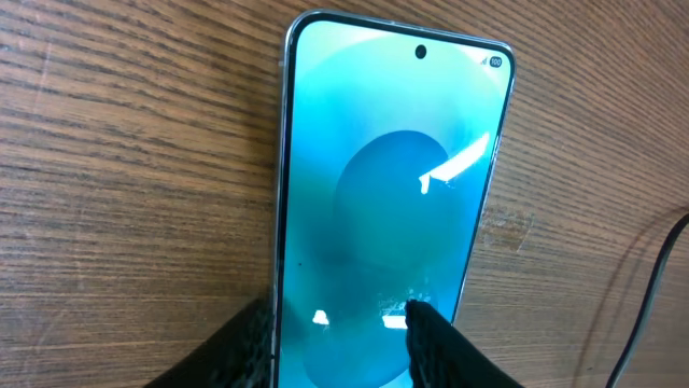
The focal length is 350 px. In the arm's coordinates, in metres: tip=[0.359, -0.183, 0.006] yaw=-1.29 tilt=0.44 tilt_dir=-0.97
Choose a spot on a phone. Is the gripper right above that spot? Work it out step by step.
Phone: at (398, 87)
Spot straight below the gripper: (327, 298)
Offset right in the image: about 0.019 m
Offset up in the image: about 0.060 m
Image right, in the arm's axes = (cos(yaw), sin(yaw)) = (cos(-1.29), sin(-1.29)) = (0.277, -0.961)
Image up, in the arm's axes = (-sin(yaw), cos(yaw)) = (0.961, 0.277)
Move = offset right * image right + offset up * image up = 0.019 * (0.277, -0.961) + 0.060 * (0.961, 0.277) = (0.063, -0.002) m
Goal = tip + move = (0.359, -0.183) + (0.063, -0.002) = (0.422, -0.185) m
Distance to move = sqrt(0.063^2 + (-0.002)^2) = 0.063 m
Lined up (within 0.02 m)? 0.063 >= 0.02, so no
